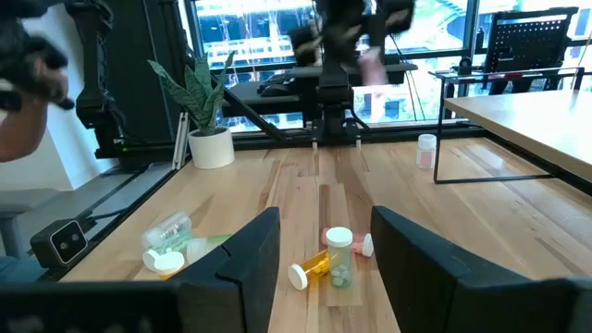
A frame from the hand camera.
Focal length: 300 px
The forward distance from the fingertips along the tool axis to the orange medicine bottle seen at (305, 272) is one hundred sixty-six millimetres.
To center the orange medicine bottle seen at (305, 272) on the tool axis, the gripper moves eight millimetres to the left and one hundred sixty-three millimetres down.
